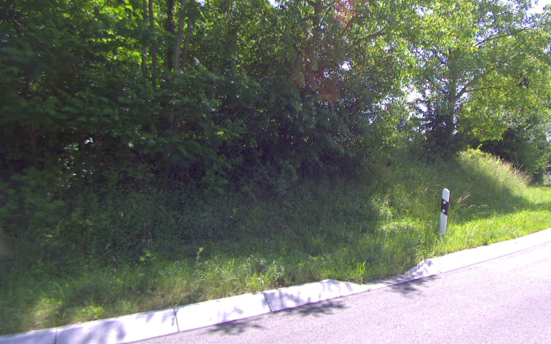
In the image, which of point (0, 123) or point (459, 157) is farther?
point (459, 157)

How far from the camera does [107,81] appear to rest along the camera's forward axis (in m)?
6.56

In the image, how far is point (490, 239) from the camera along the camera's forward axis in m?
7.22

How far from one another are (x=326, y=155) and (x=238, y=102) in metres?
5.72

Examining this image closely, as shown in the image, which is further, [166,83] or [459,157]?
[459,157]

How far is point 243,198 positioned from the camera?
8445 mm

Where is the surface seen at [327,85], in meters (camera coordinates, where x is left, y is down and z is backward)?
(-1.28, -2.04, -8.93)

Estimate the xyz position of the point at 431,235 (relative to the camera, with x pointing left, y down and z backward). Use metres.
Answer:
(-2.90, 1.14, -6.69)

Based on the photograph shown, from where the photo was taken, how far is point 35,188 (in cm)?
687

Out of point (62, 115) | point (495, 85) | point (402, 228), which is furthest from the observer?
point (495, 85)

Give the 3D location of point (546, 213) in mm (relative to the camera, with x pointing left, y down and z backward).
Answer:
(-7794, 1155, -10162)

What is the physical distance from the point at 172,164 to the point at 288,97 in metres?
2.98

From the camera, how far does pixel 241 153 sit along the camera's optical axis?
10.4 metres

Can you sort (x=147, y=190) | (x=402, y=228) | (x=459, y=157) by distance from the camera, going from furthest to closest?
(x=459, y=157), (x=402, y=228), (x=147, y=190)

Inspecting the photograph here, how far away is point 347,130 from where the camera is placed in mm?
9415

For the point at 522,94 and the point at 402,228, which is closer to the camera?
the point at 402,228

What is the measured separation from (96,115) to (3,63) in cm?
146

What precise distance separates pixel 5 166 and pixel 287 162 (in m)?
5.60

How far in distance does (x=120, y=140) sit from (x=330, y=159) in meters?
6.63

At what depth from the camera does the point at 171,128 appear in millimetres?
8522

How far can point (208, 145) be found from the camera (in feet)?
28.4

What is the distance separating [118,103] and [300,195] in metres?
4.72

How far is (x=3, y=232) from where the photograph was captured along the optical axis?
20.1 ft
